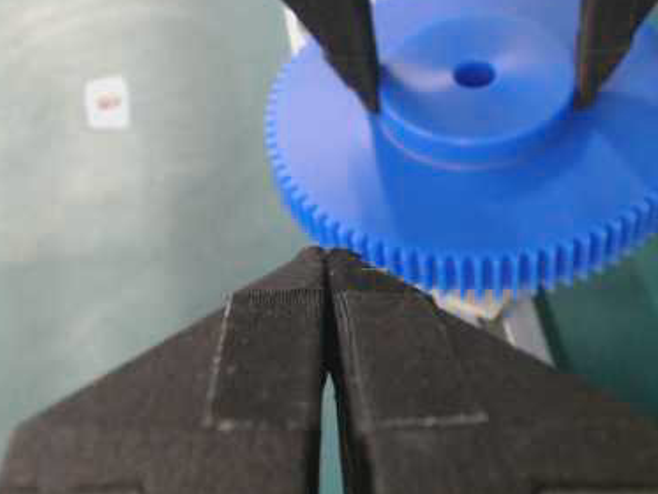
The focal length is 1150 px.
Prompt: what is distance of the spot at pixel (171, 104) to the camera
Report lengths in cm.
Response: I'd say 47.0 cm.

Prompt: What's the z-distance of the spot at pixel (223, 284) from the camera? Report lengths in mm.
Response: Its depth is about 406 mm.

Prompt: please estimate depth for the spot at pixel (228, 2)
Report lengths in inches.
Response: Its depth is about 20.0 in.

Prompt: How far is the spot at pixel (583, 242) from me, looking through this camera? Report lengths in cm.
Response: Maybe 27.1 cm.

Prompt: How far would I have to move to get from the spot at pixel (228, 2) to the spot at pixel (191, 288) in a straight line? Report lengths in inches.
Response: approx 6.3 in

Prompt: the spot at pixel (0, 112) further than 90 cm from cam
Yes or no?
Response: no

